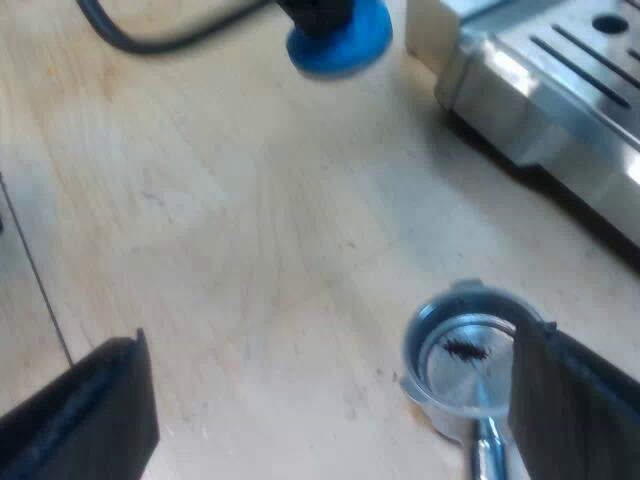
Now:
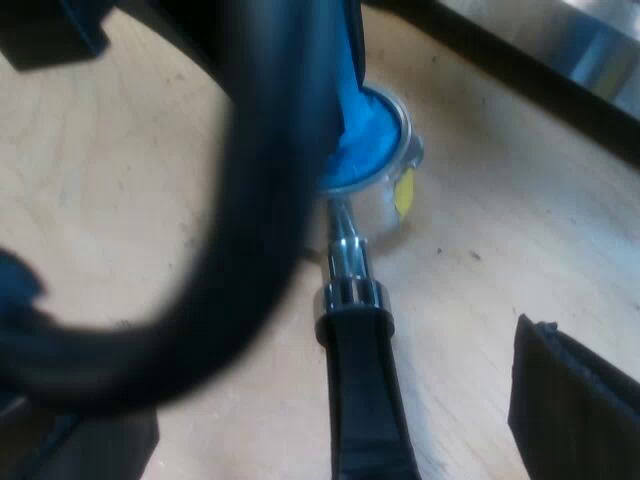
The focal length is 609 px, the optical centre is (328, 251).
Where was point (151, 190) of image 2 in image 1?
[322, 359]
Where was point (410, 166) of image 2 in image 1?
hidden
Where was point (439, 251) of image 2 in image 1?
hidden
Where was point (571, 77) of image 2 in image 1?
out of view
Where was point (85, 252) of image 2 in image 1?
[265, 415]
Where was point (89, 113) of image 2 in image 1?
[272, 270]
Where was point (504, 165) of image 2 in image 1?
out of view
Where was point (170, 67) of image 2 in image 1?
[343, 231]
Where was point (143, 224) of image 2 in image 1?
[314, 394]
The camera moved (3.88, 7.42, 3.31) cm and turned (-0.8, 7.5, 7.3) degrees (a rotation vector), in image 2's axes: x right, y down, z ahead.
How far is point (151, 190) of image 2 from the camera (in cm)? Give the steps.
Match in image 1: (322, 359)
Lens distortion: small
Without the rotation = (322, 359) rotated by (0.8, -7.5, -7.3) degrees = (255, 356)
Shift in y = 356 - 190 = 166 px
Pixels from centre = 356 - 251 = 105 px
Depth = (focal length * move down - pixels from centre * move ahead) / shift = (609 * 7.42 - 105 * 3.31) / 166 = (4518.78 - 347.55) / 166 = 4171.23 / 166 = 25.1 cm
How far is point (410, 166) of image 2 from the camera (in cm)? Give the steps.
Match in image 1: hidden, so can't triangulate
Depth by eye: about 20.7 cm
